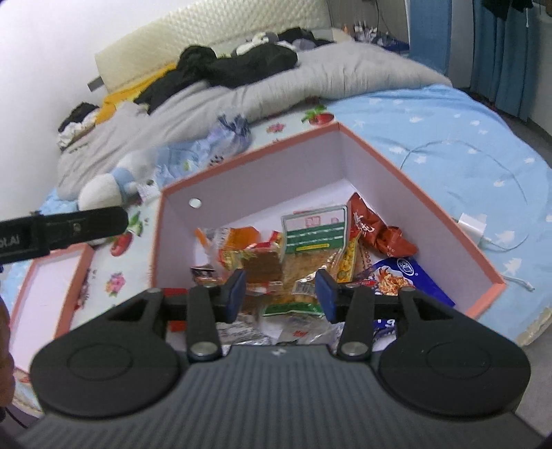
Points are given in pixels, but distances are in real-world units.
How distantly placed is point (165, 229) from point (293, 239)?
0.18 metres

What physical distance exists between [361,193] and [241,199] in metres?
0.20

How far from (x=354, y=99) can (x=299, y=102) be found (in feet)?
0.56

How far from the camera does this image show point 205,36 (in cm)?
148.4

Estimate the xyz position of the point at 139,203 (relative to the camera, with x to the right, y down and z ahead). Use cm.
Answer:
(-35.8, -2.4, 57.7)

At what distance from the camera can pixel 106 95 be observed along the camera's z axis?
162.5 cm

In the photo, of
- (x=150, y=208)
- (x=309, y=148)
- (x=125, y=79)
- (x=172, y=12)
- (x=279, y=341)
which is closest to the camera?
(x=279, y=341)

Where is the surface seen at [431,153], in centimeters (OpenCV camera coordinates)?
(31.1, -12.4, 45.6)

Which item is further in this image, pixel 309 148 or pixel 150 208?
pixel 150 208

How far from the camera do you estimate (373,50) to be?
80.3 cm

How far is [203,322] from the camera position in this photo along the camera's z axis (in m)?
0.07

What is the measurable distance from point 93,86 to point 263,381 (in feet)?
8.10

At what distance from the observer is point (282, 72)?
0.79m

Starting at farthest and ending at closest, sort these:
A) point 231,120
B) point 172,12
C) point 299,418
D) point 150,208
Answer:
point 172,12 > point 231,120 > point 150,208 > point 299,418

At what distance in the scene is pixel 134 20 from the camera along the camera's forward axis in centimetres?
129.3

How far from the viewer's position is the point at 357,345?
2.23 inches

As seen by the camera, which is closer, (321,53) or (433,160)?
(433,160)

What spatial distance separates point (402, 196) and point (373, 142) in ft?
0.91

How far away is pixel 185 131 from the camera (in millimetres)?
649

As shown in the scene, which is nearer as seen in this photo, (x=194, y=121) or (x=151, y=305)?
(x=151, y=305)

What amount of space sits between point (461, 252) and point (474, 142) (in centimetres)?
42.8

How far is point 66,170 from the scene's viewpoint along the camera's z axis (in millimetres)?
838

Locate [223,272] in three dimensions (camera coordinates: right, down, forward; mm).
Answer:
(-78, 80, 332)
